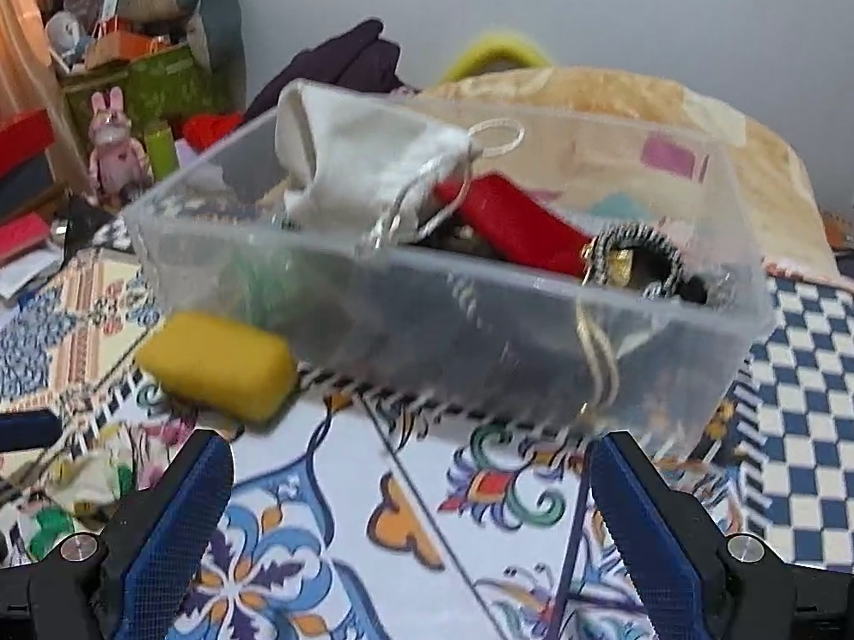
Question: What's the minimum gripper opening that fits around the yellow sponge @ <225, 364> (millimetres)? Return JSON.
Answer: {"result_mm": 36}

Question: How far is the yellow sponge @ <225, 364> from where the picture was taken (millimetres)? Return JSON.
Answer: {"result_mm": 201}

